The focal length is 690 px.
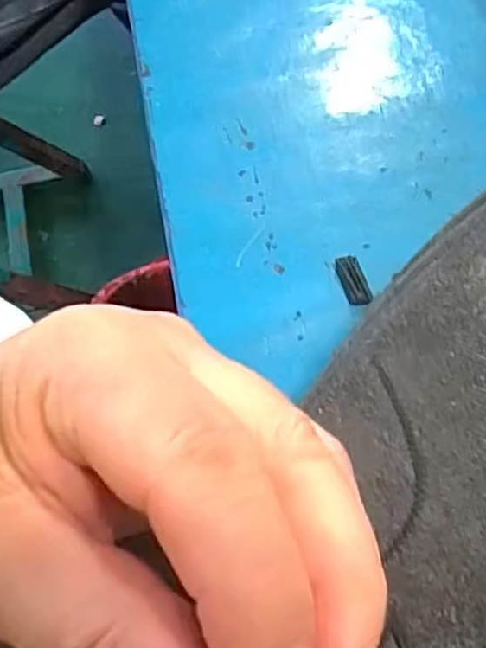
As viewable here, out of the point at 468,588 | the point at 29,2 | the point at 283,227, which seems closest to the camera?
the point at 468,588

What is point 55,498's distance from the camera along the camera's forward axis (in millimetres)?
139

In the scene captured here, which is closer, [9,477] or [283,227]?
[9,477]

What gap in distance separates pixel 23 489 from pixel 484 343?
0.125 metres

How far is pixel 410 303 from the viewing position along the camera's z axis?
198 mm

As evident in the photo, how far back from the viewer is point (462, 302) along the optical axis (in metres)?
0.195

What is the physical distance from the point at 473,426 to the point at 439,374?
0.017 m

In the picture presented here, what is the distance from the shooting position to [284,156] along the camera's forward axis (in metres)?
0.350

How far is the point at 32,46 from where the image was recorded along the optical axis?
69.2cm

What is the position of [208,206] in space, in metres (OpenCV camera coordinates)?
(-0.016, -0.060, 0.345)

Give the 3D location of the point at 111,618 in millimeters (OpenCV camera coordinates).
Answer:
(-21, 49, 124)

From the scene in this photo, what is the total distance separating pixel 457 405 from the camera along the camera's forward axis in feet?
0.622

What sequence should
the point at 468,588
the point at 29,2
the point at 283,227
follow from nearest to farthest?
the point at 468,588 < the point at 283,227 < the point at 29,2

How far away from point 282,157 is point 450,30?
127 mm

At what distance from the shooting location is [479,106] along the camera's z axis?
0.345 metres

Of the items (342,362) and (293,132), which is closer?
(342,362)

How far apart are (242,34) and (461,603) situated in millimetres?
311

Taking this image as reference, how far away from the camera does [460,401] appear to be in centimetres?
19.0

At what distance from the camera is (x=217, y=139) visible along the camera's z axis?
35.5 cm

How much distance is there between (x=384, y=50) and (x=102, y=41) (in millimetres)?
711

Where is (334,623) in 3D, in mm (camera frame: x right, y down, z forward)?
(16, 50, 119)

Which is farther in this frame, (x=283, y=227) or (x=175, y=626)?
(x=283, y=227)

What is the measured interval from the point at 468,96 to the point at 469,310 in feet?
0.656
